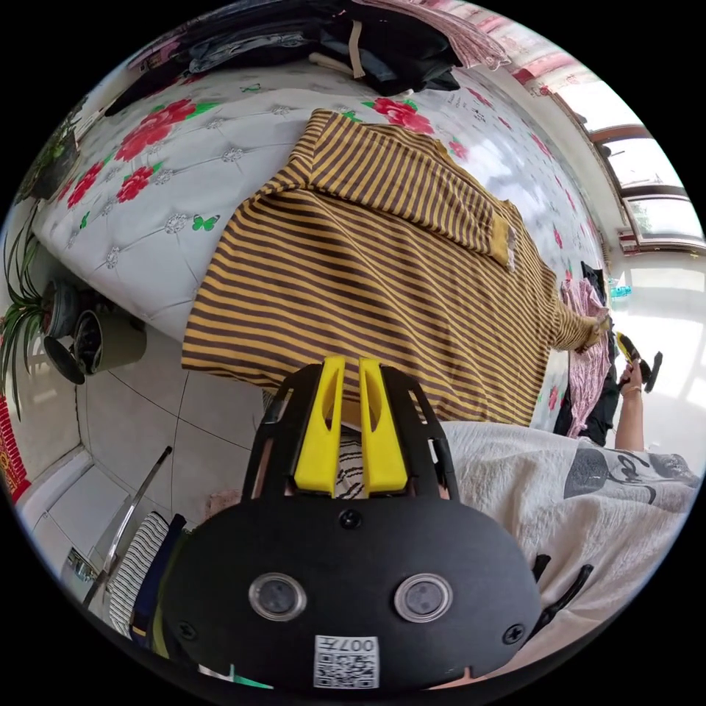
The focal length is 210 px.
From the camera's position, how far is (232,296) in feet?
0.688

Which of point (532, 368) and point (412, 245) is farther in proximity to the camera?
point (532, 368)

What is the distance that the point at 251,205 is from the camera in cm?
20.5

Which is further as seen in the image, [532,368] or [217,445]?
[217,445]

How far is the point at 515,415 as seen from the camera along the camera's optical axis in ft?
1.206

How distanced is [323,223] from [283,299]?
112mm

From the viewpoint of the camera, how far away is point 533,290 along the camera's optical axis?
0.378 metres

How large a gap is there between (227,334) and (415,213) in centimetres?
32.0

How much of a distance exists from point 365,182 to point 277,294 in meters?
0.219

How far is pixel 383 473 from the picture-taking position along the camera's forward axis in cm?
6.4

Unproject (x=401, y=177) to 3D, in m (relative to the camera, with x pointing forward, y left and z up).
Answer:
(0.262, -0.077, 0.305)

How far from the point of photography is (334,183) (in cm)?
22.9

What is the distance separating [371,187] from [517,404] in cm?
51.0

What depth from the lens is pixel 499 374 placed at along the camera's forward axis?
34.6 centimetres

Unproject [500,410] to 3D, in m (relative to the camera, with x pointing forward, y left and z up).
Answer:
(0.340, -0.284, -0.101)

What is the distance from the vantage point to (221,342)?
0.664ft

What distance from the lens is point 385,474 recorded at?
6.4 cm

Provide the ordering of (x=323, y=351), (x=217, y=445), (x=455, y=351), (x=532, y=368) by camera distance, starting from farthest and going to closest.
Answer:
(x=217, y=445) → (x=532, y=368) → (x=455, y=351) → (x=323, y=351)

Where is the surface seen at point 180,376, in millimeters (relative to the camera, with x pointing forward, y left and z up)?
(879, 954, -95)

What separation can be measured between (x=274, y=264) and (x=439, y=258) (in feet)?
0.817

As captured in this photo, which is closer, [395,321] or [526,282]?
[395,321]

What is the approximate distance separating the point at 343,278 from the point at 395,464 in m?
0.229

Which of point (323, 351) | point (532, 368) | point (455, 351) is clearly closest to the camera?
point (323, 351)
